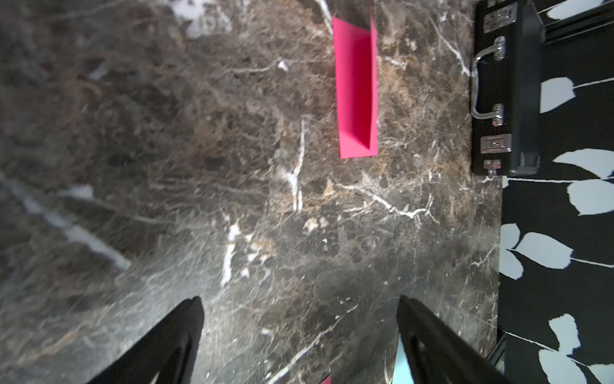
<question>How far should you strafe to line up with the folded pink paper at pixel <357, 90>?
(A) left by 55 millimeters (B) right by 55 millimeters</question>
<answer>(B)</answer>
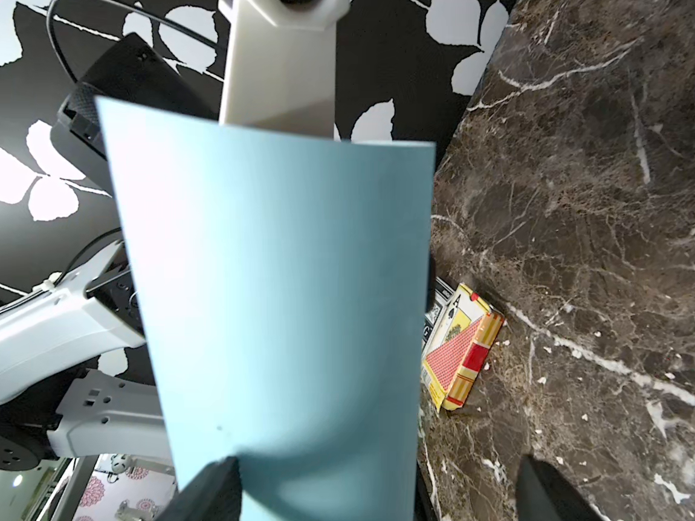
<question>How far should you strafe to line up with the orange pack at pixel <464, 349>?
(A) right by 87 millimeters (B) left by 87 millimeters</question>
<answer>(A)</answer>
